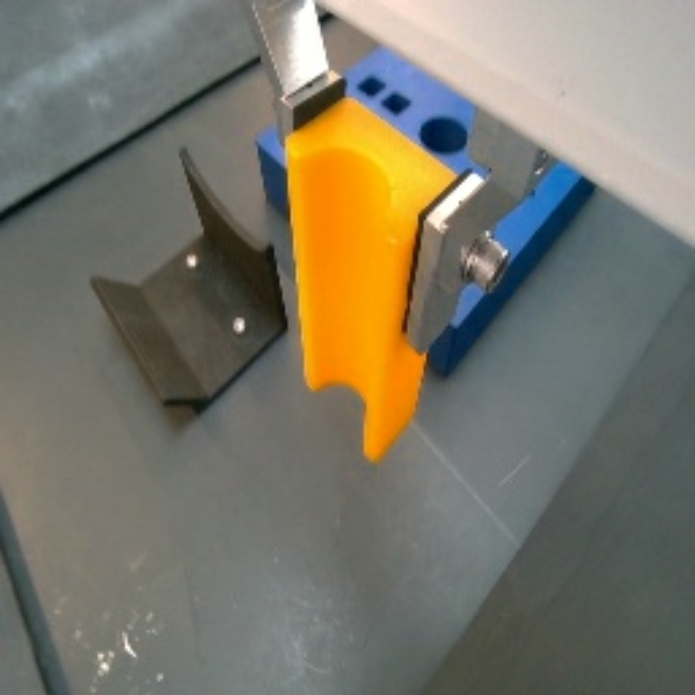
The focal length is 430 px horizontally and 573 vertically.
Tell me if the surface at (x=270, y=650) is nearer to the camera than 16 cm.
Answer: No
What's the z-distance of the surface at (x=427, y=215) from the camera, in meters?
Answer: About 0.107 m
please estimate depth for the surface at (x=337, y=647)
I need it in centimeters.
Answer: About 25.0 cm
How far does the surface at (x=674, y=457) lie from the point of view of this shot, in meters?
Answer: About 0.240 m
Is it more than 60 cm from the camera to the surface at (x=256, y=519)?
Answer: No
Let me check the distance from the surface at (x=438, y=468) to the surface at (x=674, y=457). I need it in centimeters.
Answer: About 13.5 cm
